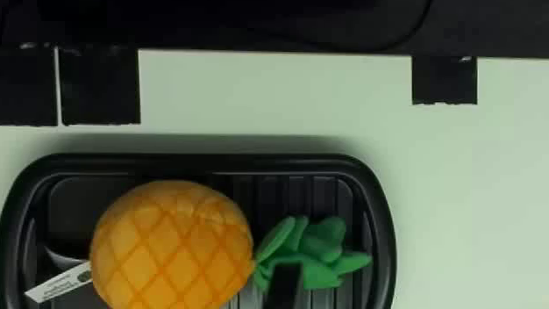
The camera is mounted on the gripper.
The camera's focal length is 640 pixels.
Question: Camera-to-point at 438,3 range? Answer in inches.
Answer: Roughly 46.1 in

Question: Judge whether the point at 171,34 lies more than 100 in away from the camera. True or false?
Answer: False

Question: How far into the scene is the point at 327,131, counting from the camera? Answer in inches.
Answer: Roughly 18.0 in

Question: So how far away from us is the point at 354,39 in this picture? Answer in inches.
Answer: Roughly 45.5 in

Question: Say the depth of the point at 302,144. Answer in inches.
Answer: Roughly 17.9 in

Question: In the actual world, the point at 438,3 is how far from the point at 151,32? Answer in inches.
Answer: Roughly 20.0 in

Question: What's the camera's distance to the point at 364,7? Answer in inches.
Answer: Roughly 45.5 in

Question: In three-dimensional space, how far apart are the point at 171,34 and the point at 302,144? Answer in inches.
Answer: Roughly 28.2 in

